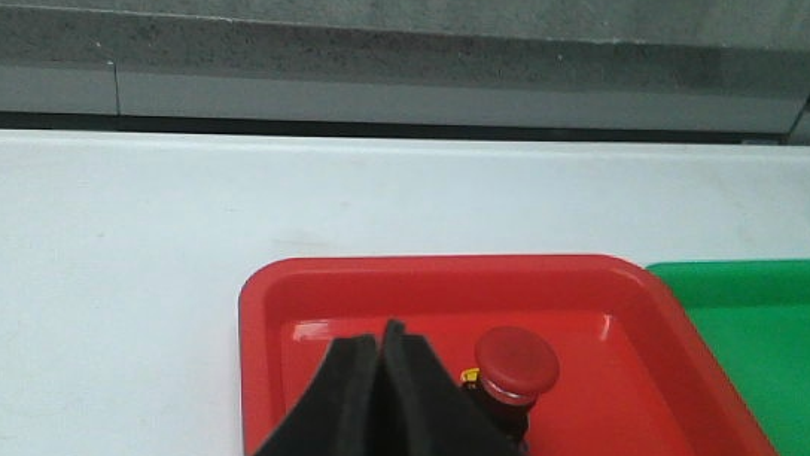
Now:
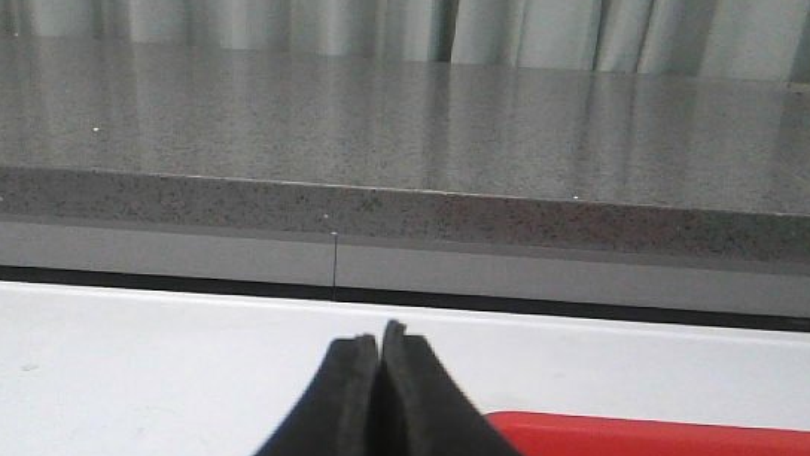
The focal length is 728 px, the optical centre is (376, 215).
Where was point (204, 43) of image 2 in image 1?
out of view
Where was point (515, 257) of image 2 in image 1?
[307, 82]
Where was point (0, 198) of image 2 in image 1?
out of view
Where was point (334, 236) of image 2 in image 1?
[110, 65]
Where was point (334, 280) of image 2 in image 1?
[118, 109]
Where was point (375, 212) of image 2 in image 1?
[154, 40]
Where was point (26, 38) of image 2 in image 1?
out of view
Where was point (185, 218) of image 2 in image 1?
out of view
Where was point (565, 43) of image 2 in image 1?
out of view
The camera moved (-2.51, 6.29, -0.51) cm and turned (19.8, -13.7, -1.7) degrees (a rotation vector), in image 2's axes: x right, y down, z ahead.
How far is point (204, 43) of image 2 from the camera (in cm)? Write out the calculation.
In image 1: out of view, so can't triangulate
Depth by eye ≈ 117.8 cm
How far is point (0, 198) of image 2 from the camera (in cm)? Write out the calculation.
In image 1: out of view, so can't triangulate
Depth by eye ≈ 55.9 cm
